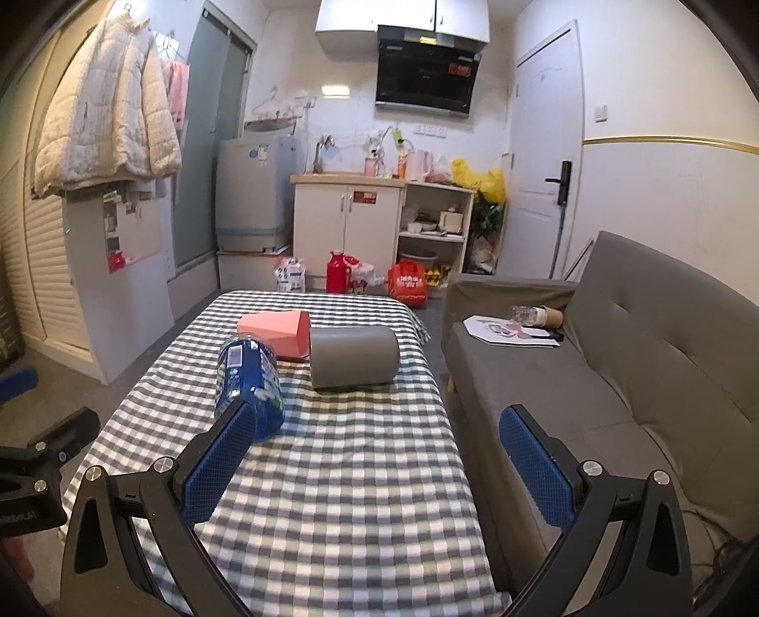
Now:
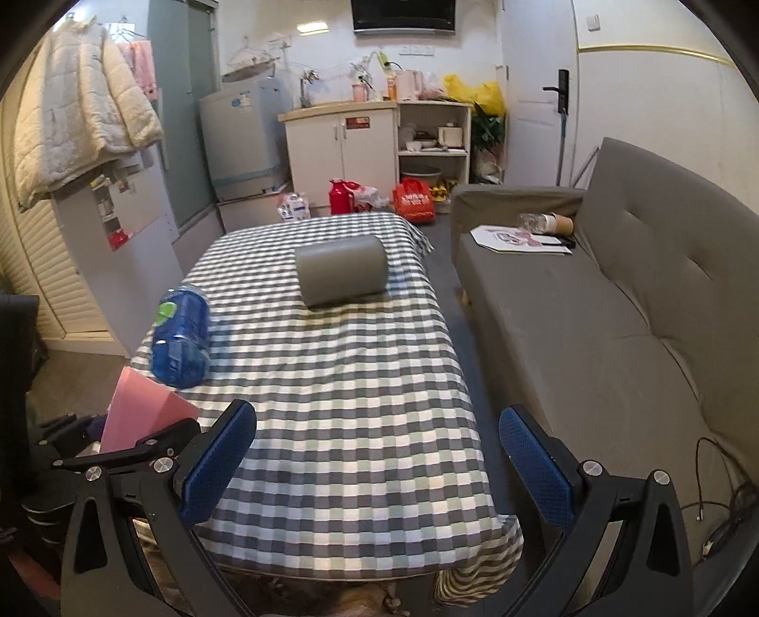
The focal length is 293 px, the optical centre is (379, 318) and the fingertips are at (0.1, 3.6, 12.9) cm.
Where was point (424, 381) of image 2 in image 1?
[431, 475]
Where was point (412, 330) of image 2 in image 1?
[418, 424]
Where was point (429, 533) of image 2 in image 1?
[433, 589]
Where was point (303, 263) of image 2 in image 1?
[317, 346]
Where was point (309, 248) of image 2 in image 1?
[323, 331]
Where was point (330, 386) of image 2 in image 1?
[338, 472]
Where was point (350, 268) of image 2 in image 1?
[362, 357]
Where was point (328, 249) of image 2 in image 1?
[343, 335]
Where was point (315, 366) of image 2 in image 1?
[322, 451]
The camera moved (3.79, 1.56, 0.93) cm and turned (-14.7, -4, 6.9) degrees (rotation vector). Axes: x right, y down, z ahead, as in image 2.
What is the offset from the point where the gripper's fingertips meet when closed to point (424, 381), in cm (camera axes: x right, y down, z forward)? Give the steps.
Same point in image 1: (431, 475)
Lens distortion: too large to triangulate
Estimated depth ≈ 24.9 cm
Right of the camera ≈ 4.0 cm
Down from the camera ≈ 5.5 cm
Offset = (right, down, depth) − fingertips = (4.0, 5.5, 24.9) − (0.1, 3.6, 12.9) = (3.9, 1.9, 12.0) cm
Between the fingers? no
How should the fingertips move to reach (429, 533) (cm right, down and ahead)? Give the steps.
Same point in image 1: (433, 589)
Lens distortion: too large to triangulate
Estimated depth ≈ 15.2 cm
Right of the camera ≈ 3.3 cm
Down from the camera ≈ 14.1 cm
Offset = (right, down, depth) − fingertips = (3.3, 14.1, 15.2) − (0.1, 3.6, 12.9) = (3.2, 10.5, 2.3) cm
Between the fingers? no
